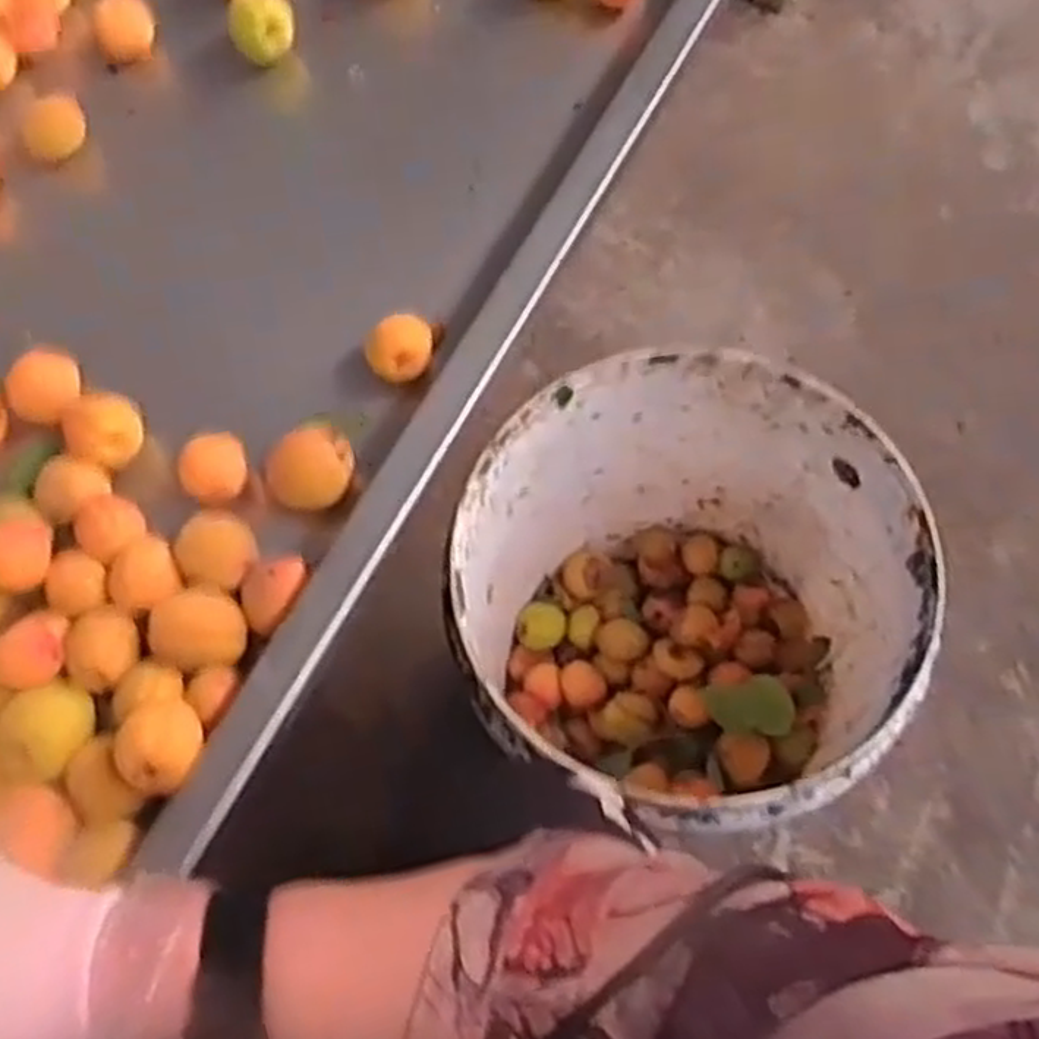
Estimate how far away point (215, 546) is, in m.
0.591
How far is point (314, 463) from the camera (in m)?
0.603
